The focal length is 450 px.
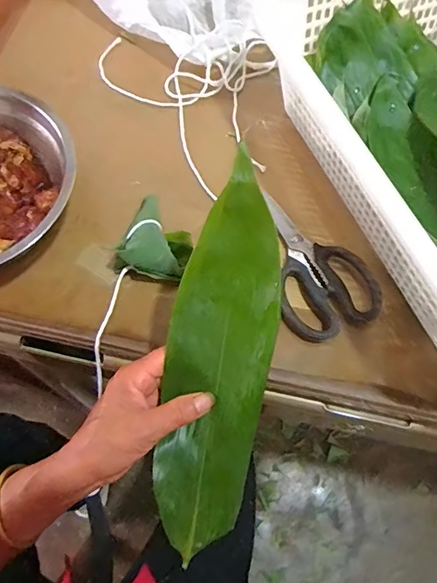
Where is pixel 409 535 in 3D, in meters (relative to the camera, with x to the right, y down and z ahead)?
(0.439, 0.561, 1.040)

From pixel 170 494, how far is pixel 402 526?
92.1cm

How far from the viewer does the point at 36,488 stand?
329 mm

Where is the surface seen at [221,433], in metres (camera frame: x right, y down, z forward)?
(0.002, 0.111, 0.352)

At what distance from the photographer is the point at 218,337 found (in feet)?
1.16

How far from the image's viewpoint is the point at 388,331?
16.57 inches

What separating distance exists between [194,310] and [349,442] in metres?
0.91

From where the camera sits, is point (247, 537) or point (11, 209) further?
point (247, 537)

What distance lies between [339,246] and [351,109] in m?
0.15

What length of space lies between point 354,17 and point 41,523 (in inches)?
21.96

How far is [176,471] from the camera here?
351 mm

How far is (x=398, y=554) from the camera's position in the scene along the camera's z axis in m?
1.03

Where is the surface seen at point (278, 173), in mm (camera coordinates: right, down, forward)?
(66, -130, 498)

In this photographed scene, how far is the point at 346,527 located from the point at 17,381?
852mm

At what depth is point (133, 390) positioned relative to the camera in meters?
0.35

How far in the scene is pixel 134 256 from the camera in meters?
0.40

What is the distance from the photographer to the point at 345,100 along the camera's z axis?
47.2cm

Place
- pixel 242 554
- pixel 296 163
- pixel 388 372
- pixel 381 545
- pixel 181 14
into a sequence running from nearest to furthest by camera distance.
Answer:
pixel 388 372 → pixel 296 163 → pixel 181 14 → pixel 242 554 → pixel 381 545

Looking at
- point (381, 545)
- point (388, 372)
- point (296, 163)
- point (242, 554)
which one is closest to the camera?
point (388, 372)

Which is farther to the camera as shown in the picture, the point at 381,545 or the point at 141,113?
the point at 381,545

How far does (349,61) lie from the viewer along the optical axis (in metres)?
0.49

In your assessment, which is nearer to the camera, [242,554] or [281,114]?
[281,114]

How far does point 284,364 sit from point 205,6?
1.578 ft
